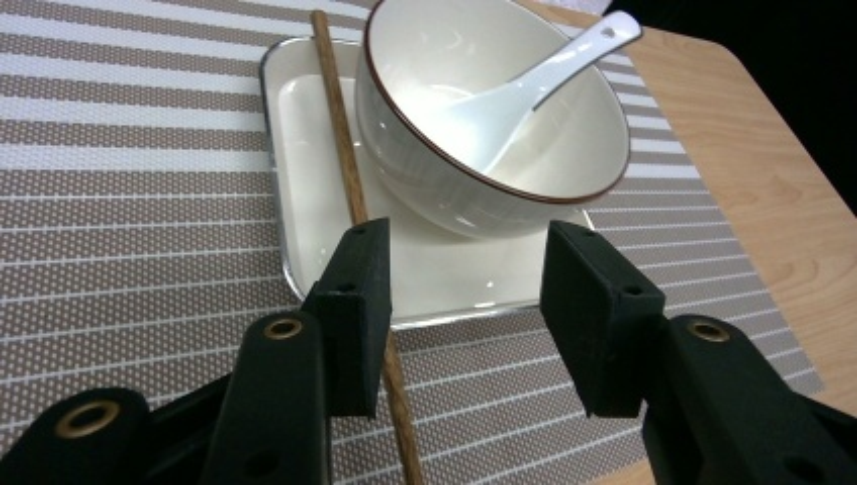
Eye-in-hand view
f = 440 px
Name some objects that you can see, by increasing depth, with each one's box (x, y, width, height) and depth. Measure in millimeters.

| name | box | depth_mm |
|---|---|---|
| striped placemat | [0, 0, 821, 483] | 158 |
| wooden stick | [311, 10, 111, 475] | 158 |
| white bowl | [356, 0, 273, 236] | 192 |
| white rectangular tray | [261, 38, 285, 291] | 193 |
| white spoon | [414, 12, 229, 162] | 198 |

